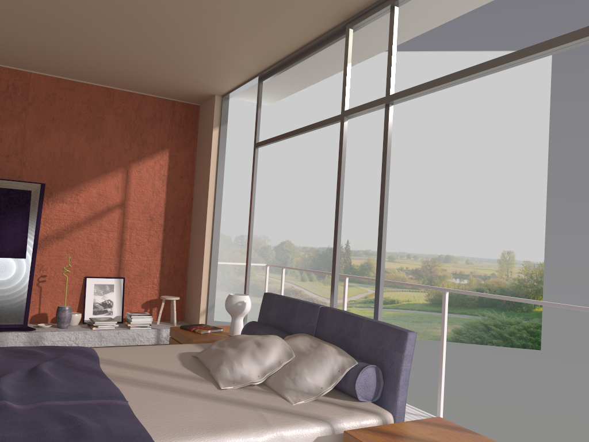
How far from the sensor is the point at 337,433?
2.28 meters

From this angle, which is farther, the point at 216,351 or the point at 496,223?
the point at 496,223

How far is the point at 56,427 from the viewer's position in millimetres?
1911

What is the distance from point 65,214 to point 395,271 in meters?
18.0

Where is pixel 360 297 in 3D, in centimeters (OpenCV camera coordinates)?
(294, 340, 2259)

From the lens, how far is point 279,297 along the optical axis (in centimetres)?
382

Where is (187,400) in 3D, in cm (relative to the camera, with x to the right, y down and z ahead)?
(-51, 86, 244)

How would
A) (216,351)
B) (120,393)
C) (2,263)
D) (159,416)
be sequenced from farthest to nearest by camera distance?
(2,263)
(216,351)
(120,393)
(159,416)

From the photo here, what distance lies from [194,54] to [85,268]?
2892 millimetres

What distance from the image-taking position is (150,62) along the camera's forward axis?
5.33 metres

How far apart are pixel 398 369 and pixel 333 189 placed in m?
20.7

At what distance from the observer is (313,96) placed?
77.1 feet

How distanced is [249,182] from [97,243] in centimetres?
1772

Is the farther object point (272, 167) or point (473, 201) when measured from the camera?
point (272, 167)

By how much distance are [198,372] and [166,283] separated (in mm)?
3779

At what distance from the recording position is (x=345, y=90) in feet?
13.2

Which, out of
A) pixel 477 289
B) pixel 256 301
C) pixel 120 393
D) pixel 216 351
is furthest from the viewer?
pixel 256 301

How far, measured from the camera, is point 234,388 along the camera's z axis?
8.82 ft

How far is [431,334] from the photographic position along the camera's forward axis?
72.1 feet

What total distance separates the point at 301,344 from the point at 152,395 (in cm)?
89

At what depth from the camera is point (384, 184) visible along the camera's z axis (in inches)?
140

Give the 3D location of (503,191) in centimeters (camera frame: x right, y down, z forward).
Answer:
(894, -127, 2181)

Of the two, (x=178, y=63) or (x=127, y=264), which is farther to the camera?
(x=127, y=264)
